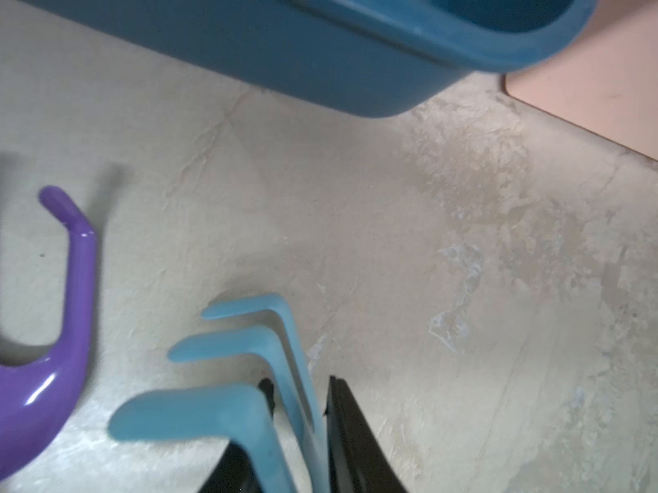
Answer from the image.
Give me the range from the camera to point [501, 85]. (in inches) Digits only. 7.3
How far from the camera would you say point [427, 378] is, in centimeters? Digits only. 15.7
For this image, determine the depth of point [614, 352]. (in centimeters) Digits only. 22.0
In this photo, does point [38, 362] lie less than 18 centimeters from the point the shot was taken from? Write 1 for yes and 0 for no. 1
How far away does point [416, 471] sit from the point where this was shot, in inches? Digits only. 6.0
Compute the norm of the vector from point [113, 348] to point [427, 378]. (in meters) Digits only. 0.151
